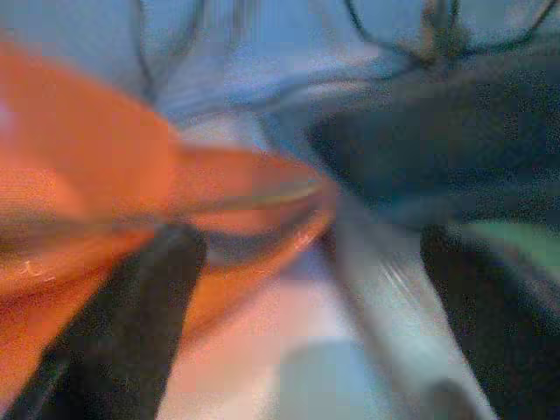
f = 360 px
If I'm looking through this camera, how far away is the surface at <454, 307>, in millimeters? Around 85mm
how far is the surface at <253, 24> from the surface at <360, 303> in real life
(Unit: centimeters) Around 40.8cm
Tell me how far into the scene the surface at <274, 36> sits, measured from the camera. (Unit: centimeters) Around 45.1cm
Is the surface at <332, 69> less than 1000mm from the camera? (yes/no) Yes
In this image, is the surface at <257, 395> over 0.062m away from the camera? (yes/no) Yes
